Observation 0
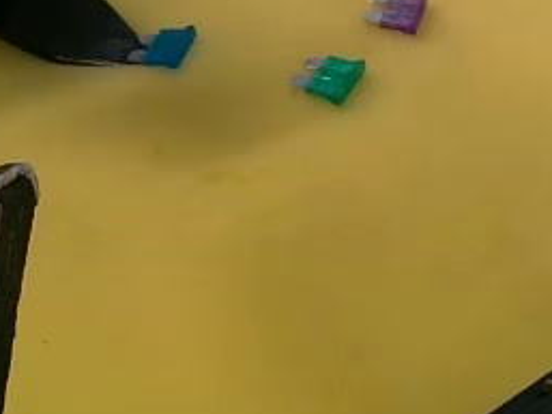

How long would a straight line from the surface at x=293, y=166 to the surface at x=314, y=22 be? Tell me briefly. The distance is about 6.9 cm.
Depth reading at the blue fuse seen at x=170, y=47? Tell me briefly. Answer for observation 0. I'd estimate 27.4 cm.
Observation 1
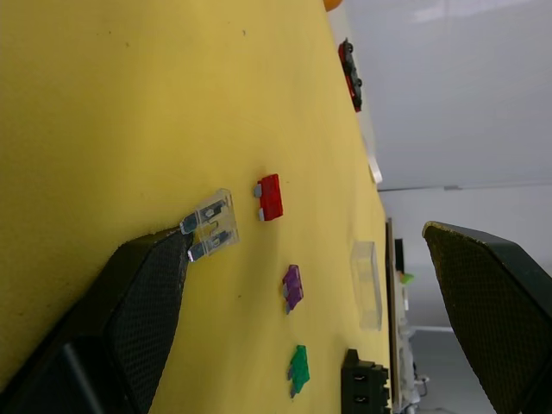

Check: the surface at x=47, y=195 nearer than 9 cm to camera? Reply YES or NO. YES
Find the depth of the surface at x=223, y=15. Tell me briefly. Roughly 13.1 cm from the viewpoint.
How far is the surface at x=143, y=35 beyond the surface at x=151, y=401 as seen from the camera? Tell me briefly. 2.0 cm, approximately.
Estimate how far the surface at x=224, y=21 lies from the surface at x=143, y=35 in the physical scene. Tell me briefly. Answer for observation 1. 5.2 cm or so.
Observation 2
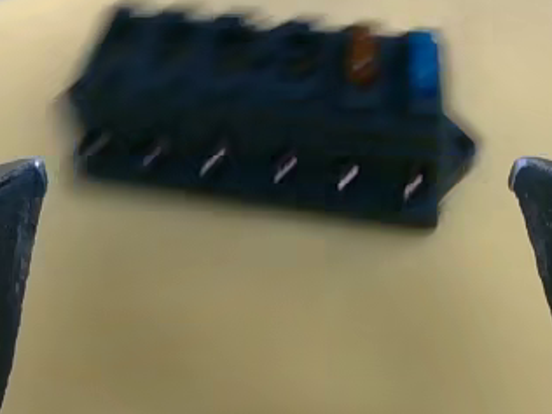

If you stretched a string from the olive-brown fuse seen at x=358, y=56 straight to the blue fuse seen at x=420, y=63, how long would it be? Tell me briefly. The distance is about 1.4 cm.
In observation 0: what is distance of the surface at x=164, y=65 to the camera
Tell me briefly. Maybe 26.9 cm.
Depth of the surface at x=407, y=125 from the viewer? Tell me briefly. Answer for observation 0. Around 24.9 cm.
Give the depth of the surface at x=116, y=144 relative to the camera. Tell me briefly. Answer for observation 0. It's 24.5 cm away.
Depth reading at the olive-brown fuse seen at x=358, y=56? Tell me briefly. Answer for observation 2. Roughly 16.7 cm.
